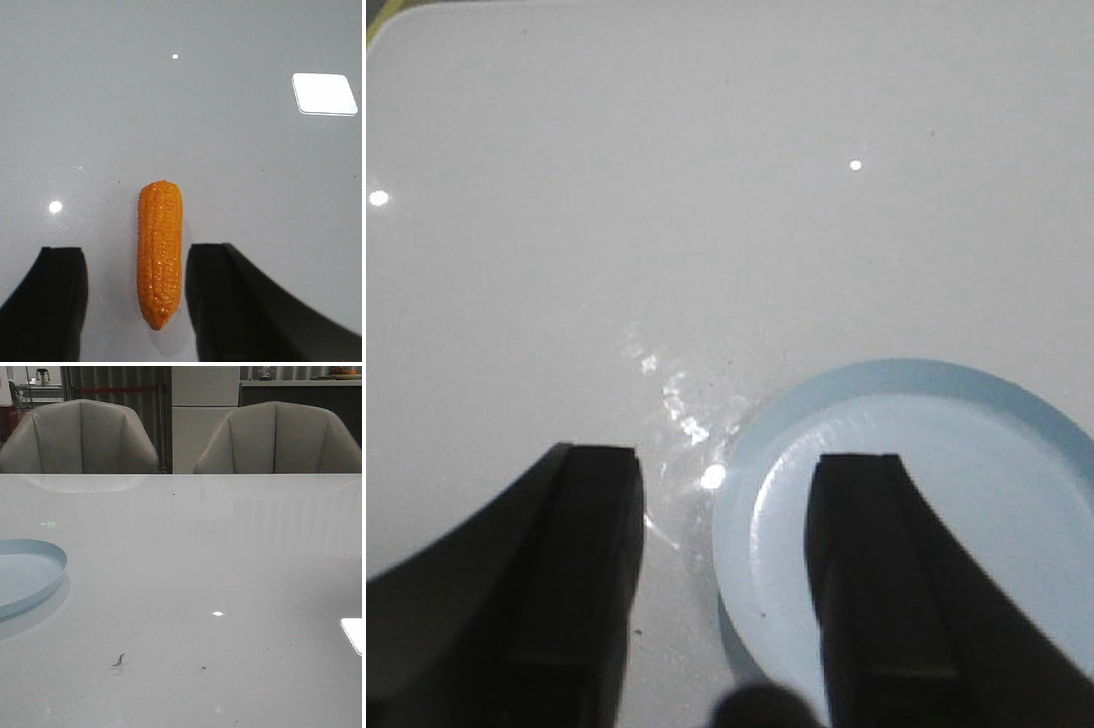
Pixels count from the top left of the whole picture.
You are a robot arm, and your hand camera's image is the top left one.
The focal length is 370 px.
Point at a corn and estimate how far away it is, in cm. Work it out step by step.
Position in the image: (159, 253)
Edge pixels: (158, 330), (161, 180)
Apparent span = sqrt((161 - 158)^2 + (330 - 180)^2) = 150 px
Real span: about 13.5 cm
Distance from the camera = focal length * real span / apparent span = 370 * 13.5 / 150 = 33.3 cm
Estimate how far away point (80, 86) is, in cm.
50.3
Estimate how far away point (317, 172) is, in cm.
41.4
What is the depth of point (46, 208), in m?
0.393
